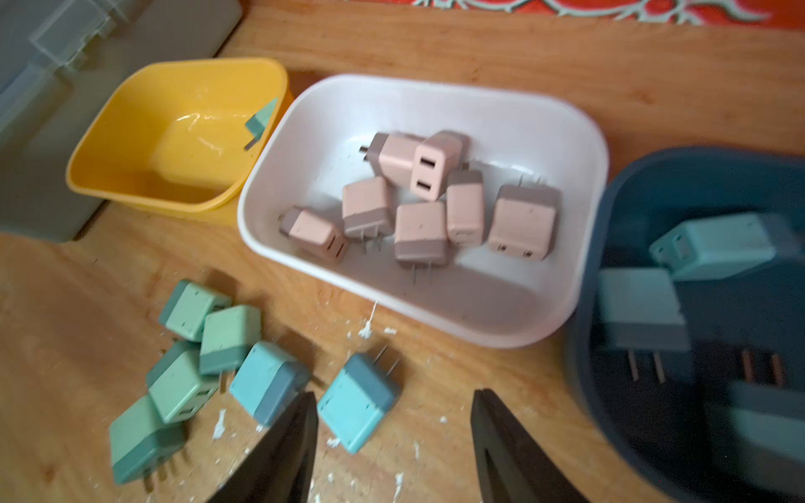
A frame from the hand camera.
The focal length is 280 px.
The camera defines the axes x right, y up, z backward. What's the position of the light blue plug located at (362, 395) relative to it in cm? [-2.1, -9.5, -19.1]
